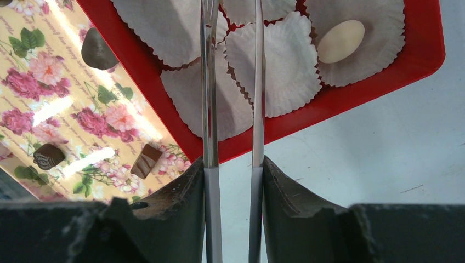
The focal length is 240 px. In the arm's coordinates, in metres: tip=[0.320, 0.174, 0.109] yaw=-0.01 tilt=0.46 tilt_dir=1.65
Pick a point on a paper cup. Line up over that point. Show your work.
Paper cup: pixel (378, 13)
Spot straight below the gripper: (238, 111)
Error right in the image: about 0.112 m
Error up in the image: about 0.086 m
Image right, in the arm's axes = (cos(yaw), sin(yaw)) = (cos(-0.01), sin(-0.01)) = (1.000, -0.010)
Image up, in the arm's axes = (-sin(yaw), cos(yaw)) = (0.010, 1.000)
Move = error right * image right + error up * image up = 0.112 * (1.000, -0.010) + 0.086 * (0.010, 1.000) = (0.113, 0.085) m
Target = tip + move = (0.320, 0.174) + (0.113, 0.085) = (0.433, 0.259) m
Length of the move = sqrt(0.113^2 + 0.085^2) = 0.141 m
Lined up already (within 0.02 m)? 0.141 >= 0.02, so no
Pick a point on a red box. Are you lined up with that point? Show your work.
Red box: pixel (419, 61)
Spot straight below the gripper: (238, 111)
Error right in the image: about 0.135 m
Error up in the image: about 0.052 m
Image right, in the arm's axes = (cos(yaw), sin(yaw)) = (cos(-0.01), sin(-0.01)) = (1.000, -0.010)
Image up, in the arm's axes = (-sin(yaw), cos(yaw)) = (0.010, 1.000)
Move = error right * image right + error up * image up = 0.135 * (1.000, -0.010) + 0.052 * (0.010, 1.000) = (0.136, 0.051) m
Target = tip + move = (0.320, 0.174) + (0.136, 0.051) = (0.456, 0.225) m
Length of the move = sqrt(0.136^2 + 0.051^2) = 0.145 m
Lined up (within 0.02 m)? 0.145 >= 0.02, so no
